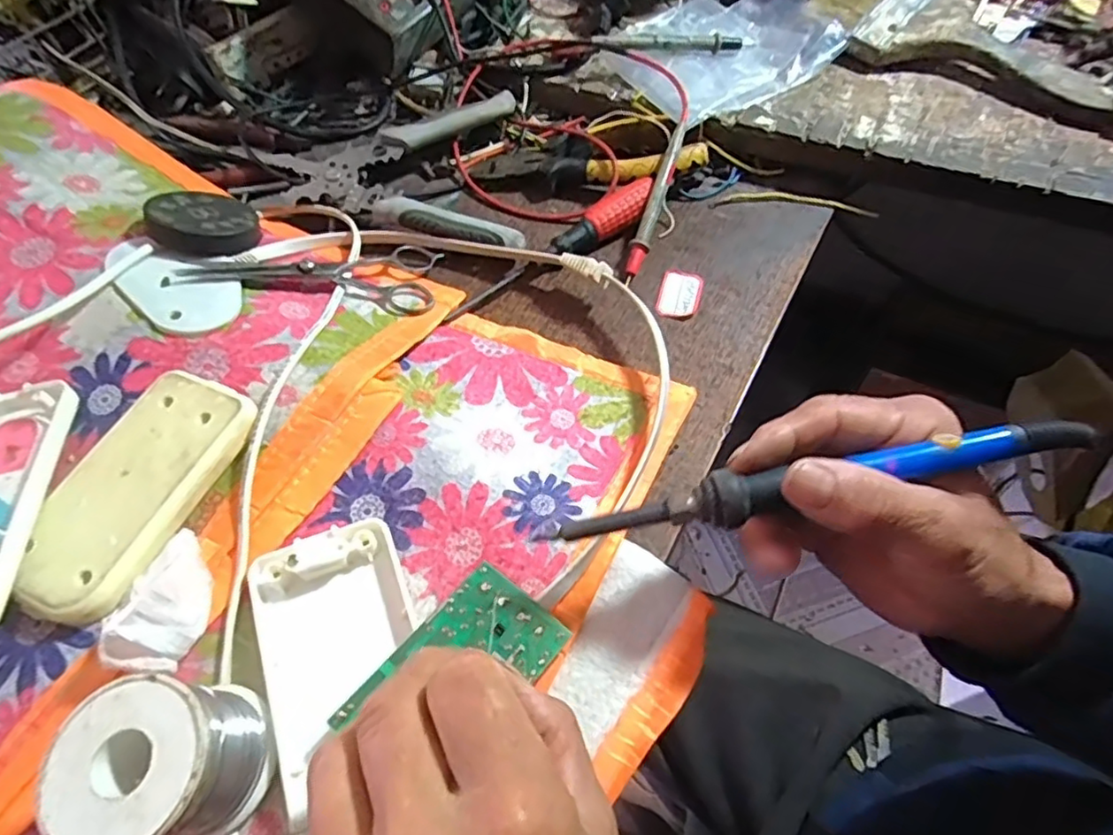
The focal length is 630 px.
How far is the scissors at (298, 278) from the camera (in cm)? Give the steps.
Edges: (160, 285), (422, 286)
True span parallel to the image plane ~ 15.2 cm
Span in pixels = sqrt((422 - 160)**2 + (286 - 285)**2) = 262 px
Depth = focal length * true span / span in pixels = 630 * 15.2 / 262 = 36.5 cm
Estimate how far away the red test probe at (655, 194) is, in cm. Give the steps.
Edges: (686, 123), (626, 282)
True span parallel to the image plane ~ 10.8 cm
Span in pixels = sqrt((686 - 626)**2 + (282 - 123)**2) = 170 px
Depth = focal length * true span / span in pixels = 630 * 10.8 / 170 = 40.0 cm
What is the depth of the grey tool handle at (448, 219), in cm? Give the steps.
Edges: (370, 209), (524, 235)
True span parallel to the image plane ~ 9.9 cm
Span in pixels = sqrt((524 - 370)**2 + (235 - 209)**2) = 156 px
Depth = focal length * true span / span in pixels = 630 * 9.9 / 156 = 40.0 cm
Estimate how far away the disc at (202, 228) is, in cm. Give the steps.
Edges: (143, 220), (260, 228)
True span parallel to the image plane ~ 6.8 cm
Span in pixels = sqrt((260 - 143)**2 + (228 - 220)**2) = 117 px
Depth = focal length * true span / span in pixels = 630 * 6.8 / 117 = 36.6 cm
